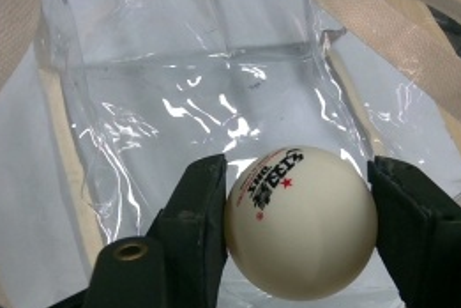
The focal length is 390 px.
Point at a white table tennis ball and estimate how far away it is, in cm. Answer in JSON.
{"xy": [301, 222], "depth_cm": 8.5}
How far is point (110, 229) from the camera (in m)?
0.254
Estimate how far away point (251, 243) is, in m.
0.088
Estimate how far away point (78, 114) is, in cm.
27.5
